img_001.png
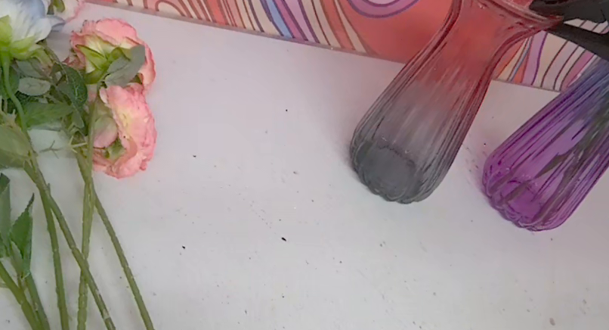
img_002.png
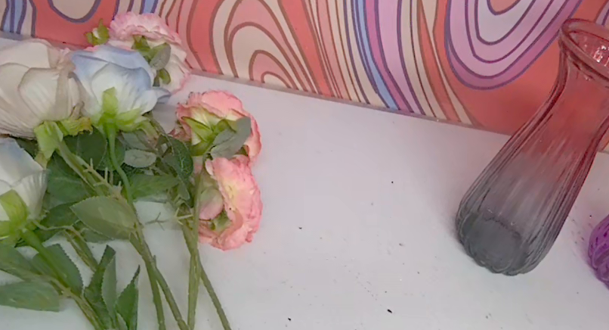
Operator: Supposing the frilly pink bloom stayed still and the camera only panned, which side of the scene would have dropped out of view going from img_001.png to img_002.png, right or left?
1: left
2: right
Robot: 2: right
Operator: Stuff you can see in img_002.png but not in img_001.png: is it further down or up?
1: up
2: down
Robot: 1: up
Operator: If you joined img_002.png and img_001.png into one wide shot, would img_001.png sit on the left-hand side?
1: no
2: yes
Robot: 1: no
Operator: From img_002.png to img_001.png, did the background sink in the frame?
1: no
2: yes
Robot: 1: no
